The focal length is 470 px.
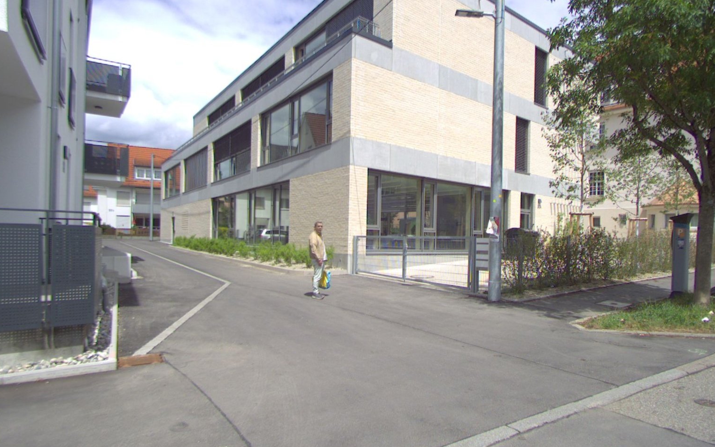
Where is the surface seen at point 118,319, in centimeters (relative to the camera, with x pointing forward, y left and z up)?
(706, 368, -141)

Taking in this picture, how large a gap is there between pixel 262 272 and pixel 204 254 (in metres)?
10.2

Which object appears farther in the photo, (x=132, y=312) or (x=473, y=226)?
(x=473, y=226)

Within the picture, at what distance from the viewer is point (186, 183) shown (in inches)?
1493

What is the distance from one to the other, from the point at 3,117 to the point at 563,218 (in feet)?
80.3

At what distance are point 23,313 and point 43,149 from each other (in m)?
3.36

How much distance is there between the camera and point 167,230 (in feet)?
139

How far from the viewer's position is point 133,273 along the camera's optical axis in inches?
563

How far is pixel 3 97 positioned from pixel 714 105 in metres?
11.2

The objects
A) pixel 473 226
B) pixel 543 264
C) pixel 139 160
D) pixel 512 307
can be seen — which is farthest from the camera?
pixel 139 160

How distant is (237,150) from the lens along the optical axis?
26.5 m

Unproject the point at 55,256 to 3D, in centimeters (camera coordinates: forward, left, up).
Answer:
(468, 307, -33)

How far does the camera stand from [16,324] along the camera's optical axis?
4436 mm

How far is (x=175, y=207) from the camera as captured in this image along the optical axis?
39.8 meters

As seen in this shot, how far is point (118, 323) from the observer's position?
674cm

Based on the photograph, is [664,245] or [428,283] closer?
[428,283]

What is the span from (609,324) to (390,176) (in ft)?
40.2

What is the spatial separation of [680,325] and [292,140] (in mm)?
16328

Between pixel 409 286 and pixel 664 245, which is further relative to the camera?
pixel 664 245

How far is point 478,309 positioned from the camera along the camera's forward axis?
8.92m

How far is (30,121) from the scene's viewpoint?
6572mm

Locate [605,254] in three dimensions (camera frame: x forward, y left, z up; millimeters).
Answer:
(13129, -6930, -838)

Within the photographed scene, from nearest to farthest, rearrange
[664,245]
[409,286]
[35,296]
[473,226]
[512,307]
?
1. [35,296]
2. [512,307]
3. [409,286]
4. [664,245]
5. [473,226]
